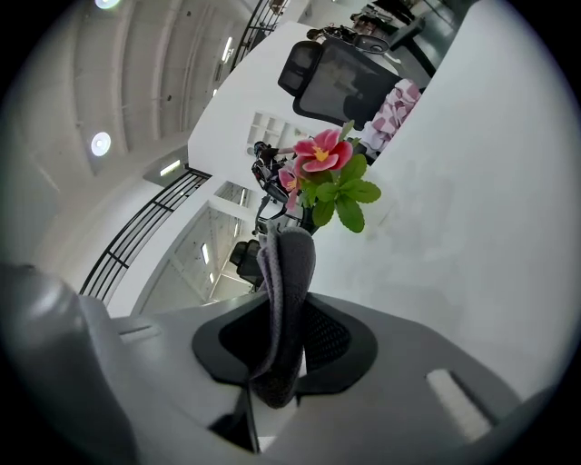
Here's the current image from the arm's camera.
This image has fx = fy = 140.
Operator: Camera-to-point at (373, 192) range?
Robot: 11.2 cm
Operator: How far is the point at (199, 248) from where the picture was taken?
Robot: 375.3 cm
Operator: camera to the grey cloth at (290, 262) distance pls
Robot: 9.1 cm
